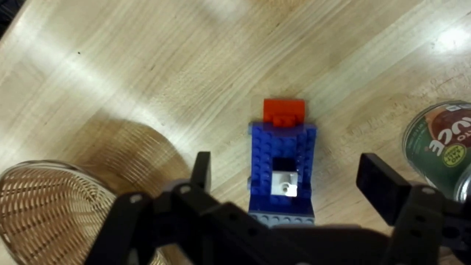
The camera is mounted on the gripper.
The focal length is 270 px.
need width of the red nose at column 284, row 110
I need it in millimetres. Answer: 32mm.
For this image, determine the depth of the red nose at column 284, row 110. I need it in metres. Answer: 0.210m.
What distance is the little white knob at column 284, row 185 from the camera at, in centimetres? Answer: 17.3cm.
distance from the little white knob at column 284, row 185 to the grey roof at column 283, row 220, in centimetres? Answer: 3.6cm.
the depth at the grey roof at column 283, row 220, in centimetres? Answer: 19.3cm.
